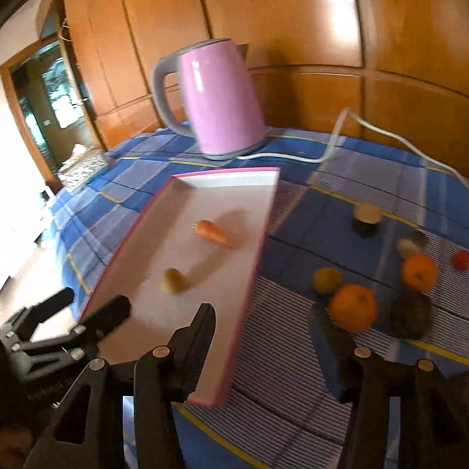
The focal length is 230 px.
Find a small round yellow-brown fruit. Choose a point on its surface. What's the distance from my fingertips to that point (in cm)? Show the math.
Where the fingertips would meet: pixel (263, 309), depth ≈ 12.9 cm
Small round yellow-brown fruit: pixel (326, 280), depth ≈ 19.6 cm
Ahead = object depth − fingertip depth = 19.6 − 12.9 = 6.7 cm
Right of the fingertips ≈ 5.7 cm
Down from the fingertips ≈ -0.7 cm
Distance = √(ahead² + right² + down²) = √(6.7² + 5.7² + (-0.7)²) = 8.8 cm
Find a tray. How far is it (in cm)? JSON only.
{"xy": [236, 199], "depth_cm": 31.6}
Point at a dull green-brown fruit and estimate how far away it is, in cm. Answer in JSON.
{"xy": [175, 282], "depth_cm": 21.4}
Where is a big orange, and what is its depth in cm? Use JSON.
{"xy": [353, 305], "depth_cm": 16.4}
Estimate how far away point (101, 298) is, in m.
0.22
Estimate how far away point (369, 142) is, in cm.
38.5
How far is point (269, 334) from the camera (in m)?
0.19
